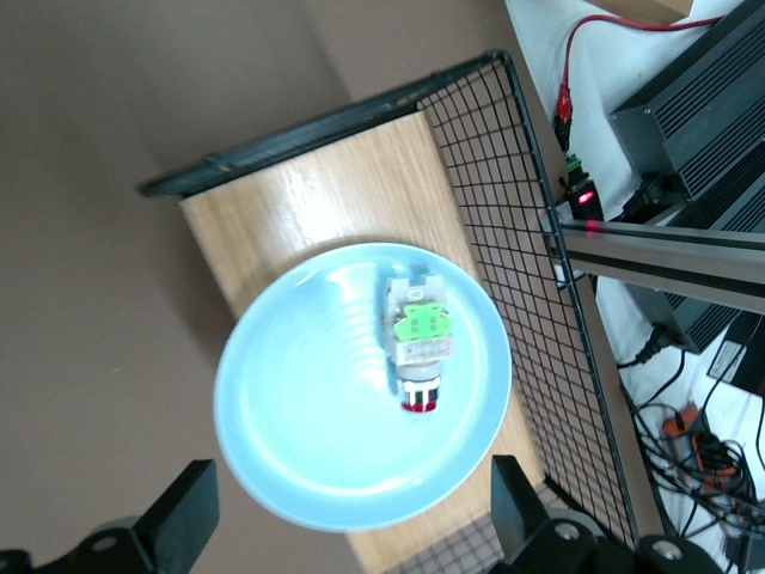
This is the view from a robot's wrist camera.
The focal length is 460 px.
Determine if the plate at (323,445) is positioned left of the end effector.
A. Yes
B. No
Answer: A
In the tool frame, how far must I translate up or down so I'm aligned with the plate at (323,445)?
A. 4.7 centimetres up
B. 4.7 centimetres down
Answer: B
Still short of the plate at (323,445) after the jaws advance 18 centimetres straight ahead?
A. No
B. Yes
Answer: A
